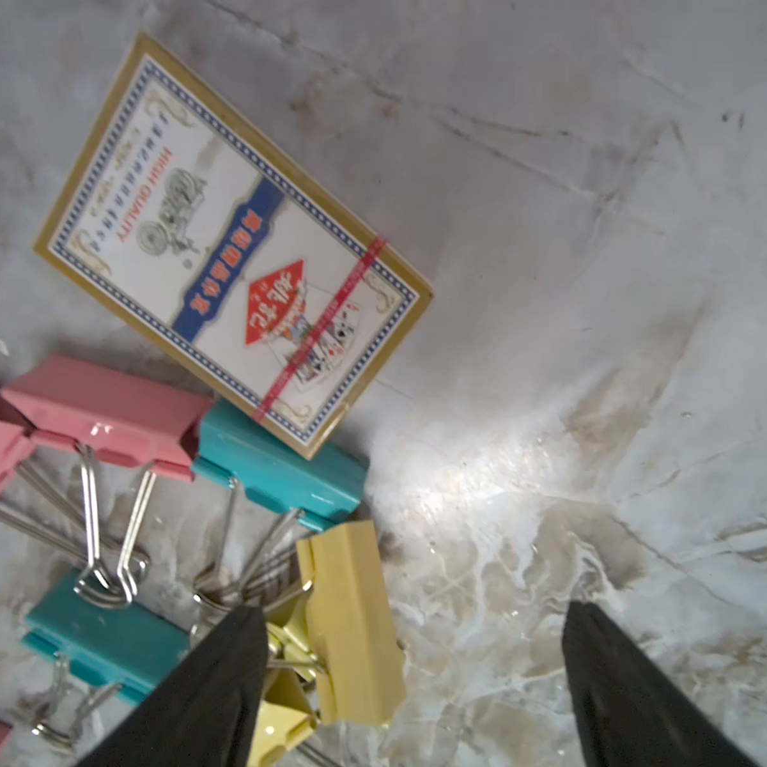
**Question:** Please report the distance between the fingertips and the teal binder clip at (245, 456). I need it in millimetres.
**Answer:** 69mm

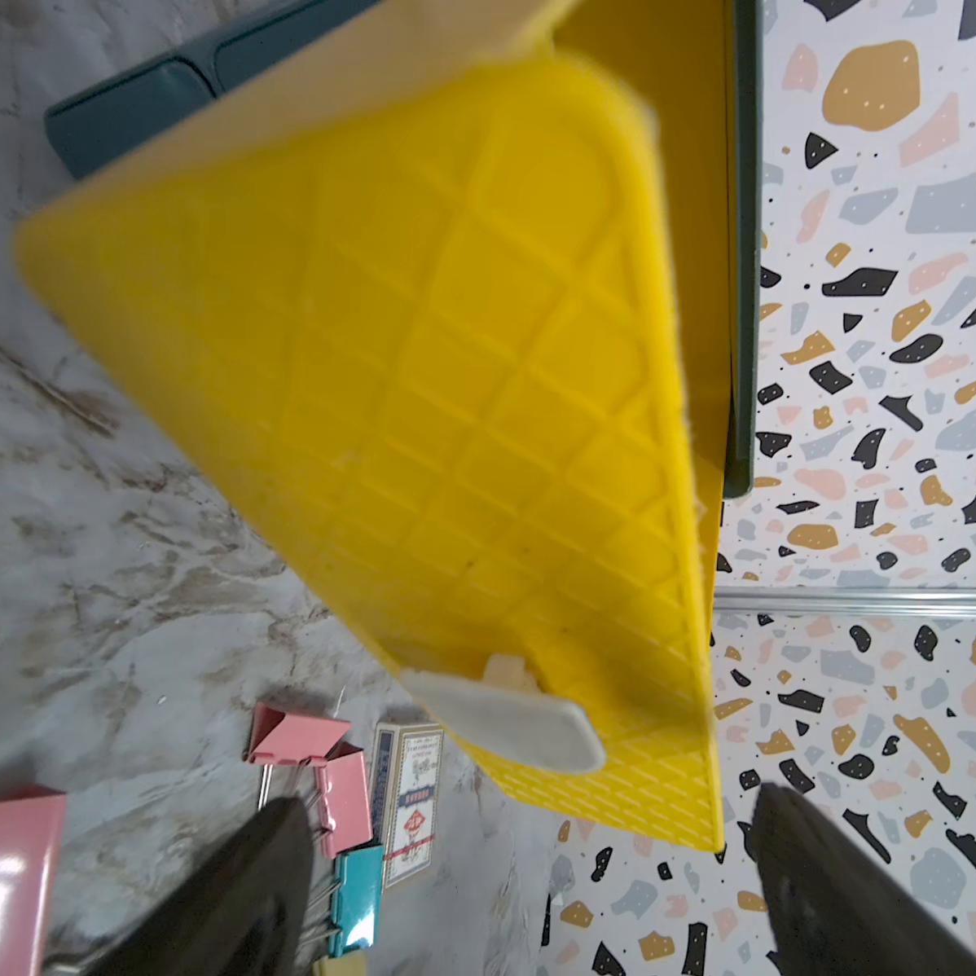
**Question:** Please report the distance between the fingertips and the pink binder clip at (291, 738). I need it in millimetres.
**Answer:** 217mm

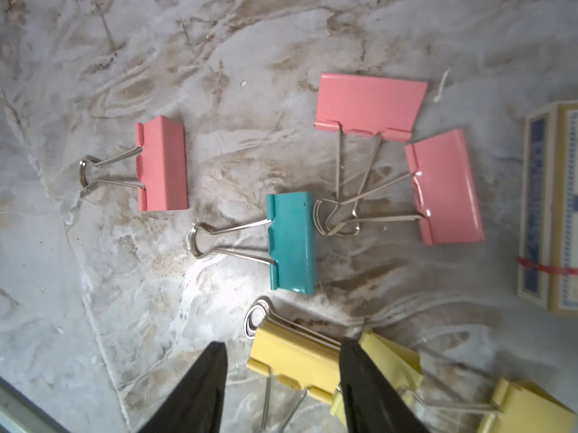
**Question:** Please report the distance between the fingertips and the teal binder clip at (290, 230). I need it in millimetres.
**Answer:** 56mm

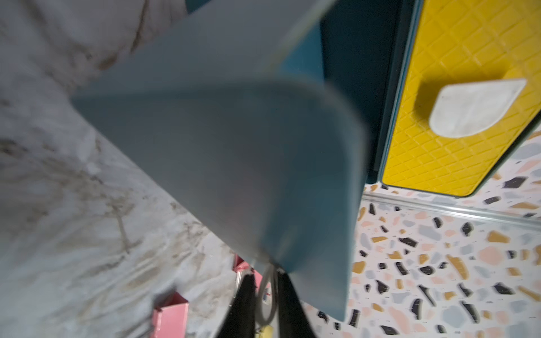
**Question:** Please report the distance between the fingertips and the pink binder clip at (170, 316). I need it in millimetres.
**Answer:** 117mm

